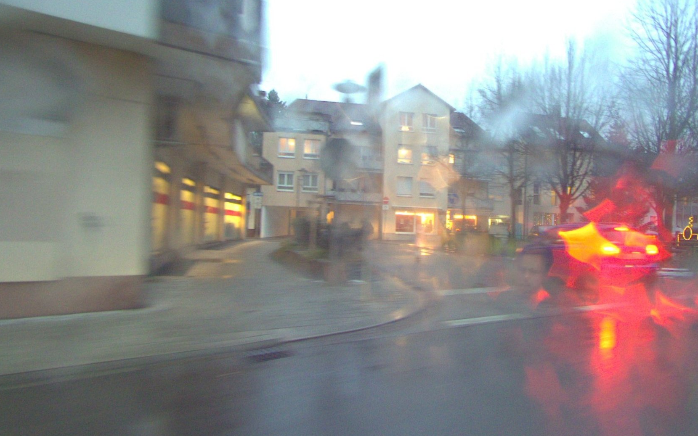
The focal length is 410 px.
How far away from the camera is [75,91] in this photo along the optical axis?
19.7ft

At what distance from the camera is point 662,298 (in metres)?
7.91

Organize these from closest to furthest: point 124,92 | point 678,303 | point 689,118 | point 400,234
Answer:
point 124,92
point 678,303
point 689,118
point 400,234

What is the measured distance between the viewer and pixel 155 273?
29.5 ft

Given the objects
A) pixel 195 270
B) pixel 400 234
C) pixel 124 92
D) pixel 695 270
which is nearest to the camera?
pixel 124 92

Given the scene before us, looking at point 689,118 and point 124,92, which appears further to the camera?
point 689,118

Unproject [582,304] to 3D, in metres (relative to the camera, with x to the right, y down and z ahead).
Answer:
(4.24, 1.50, 7.30)

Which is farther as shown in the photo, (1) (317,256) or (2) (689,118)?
(2) (689,118)

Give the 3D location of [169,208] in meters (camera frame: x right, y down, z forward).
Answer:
(-5.47, -0.28, 12.97)

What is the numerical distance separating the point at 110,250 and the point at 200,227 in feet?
36.1

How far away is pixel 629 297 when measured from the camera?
7934 mm

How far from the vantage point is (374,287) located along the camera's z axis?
330 inches

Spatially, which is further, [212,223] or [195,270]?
[212,223]

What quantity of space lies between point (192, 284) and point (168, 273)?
5.15ft

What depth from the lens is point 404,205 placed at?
116ft

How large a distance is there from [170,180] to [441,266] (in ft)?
28.3

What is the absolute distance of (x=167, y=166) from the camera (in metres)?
12.9

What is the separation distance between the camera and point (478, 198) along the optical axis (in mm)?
37247

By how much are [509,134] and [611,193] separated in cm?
1079

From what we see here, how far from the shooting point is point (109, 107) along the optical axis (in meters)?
6.21

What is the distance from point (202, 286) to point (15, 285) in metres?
2.78

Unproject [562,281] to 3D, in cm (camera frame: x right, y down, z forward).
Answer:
(504, 145, 954)

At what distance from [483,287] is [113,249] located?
6822mm
